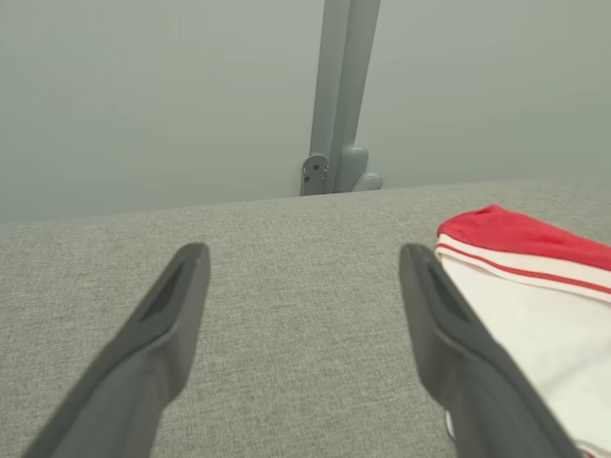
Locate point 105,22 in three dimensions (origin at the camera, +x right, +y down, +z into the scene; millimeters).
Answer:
(-198, -205, 466)

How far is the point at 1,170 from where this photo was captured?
0.524 metres

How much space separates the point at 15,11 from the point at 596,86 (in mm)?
753

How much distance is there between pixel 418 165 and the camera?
2.342 feet

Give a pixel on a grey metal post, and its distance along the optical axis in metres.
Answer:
[347, 43], 0.568 metres

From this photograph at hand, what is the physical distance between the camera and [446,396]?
0.079 meters

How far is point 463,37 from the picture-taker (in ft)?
1.985

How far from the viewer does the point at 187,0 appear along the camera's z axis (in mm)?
477

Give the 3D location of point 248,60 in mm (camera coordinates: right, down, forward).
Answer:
(-64, -187, 532)

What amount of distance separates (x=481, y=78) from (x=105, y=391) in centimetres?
67.7

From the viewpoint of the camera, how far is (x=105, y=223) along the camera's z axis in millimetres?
301

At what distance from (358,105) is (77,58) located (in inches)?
13.11

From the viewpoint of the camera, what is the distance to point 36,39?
0.456 meters

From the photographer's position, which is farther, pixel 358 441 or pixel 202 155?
pixel 202 155

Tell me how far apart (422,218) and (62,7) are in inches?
15.42

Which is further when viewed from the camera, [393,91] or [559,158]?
[559,158]

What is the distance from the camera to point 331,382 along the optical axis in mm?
209
